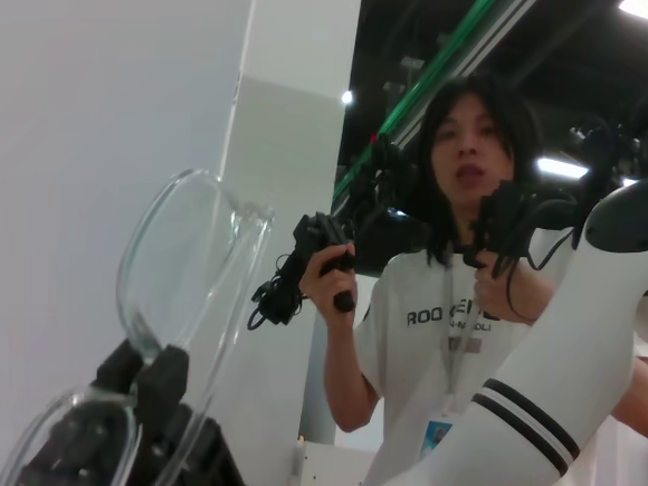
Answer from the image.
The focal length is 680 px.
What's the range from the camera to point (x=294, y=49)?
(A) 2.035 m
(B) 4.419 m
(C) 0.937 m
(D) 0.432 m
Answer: (A)
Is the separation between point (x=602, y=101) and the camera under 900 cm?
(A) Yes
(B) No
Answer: (A)
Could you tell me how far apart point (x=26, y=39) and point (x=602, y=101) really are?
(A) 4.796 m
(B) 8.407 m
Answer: (A)
